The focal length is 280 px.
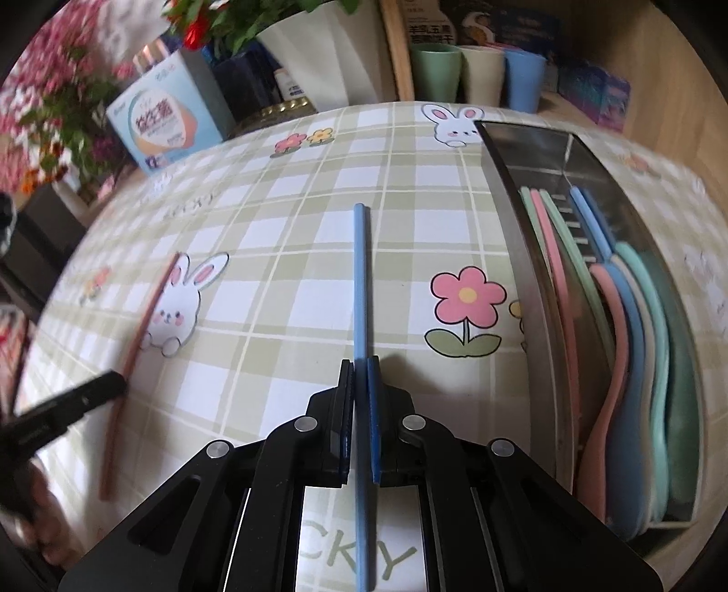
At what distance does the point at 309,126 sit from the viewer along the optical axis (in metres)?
0.30

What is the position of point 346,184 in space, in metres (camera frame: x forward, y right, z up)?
(0.214, -0.011, 0.096)

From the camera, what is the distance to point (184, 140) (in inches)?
16.62

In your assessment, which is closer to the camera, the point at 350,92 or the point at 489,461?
the point at 489,461

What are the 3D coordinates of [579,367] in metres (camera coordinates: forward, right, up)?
(0.105, 0.110, -0.032)

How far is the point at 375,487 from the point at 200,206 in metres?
0.30

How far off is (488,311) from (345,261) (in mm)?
87

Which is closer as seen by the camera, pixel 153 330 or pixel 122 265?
pixel 153 330

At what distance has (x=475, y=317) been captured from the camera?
13.2 cm

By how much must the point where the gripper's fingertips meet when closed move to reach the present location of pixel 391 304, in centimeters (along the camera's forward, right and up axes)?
(1.6, 1.6, 3.5)

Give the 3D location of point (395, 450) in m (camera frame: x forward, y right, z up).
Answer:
(0.071, 0.010, -0.041)

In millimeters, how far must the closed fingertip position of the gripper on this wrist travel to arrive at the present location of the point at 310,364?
27

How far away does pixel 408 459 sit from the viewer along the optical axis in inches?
2.68

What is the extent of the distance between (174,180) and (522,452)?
19.34 inches

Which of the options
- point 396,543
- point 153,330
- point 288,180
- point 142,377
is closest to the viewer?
point 396,543

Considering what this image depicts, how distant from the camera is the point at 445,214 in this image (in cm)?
17.4

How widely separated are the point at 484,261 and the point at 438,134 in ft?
0.56

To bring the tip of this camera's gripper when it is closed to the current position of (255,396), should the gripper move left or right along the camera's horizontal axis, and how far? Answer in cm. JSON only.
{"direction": "left", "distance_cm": 5.4}

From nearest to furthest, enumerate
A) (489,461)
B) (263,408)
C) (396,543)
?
(489,461) → (396,543) → (263,408)

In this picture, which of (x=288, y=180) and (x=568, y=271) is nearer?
(x=568, y=271)

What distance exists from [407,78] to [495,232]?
0.24 meters

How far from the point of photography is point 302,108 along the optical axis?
0.45 metres

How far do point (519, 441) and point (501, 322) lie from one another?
0.194 feet

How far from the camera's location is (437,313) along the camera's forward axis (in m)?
0.14

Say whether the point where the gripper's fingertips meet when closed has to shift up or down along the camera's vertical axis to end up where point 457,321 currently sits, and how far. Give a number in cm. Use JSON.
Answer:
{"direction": "up", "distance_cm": 2.7}

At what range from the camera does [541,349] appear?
91 mm

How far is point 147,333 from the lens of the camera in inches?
6.85
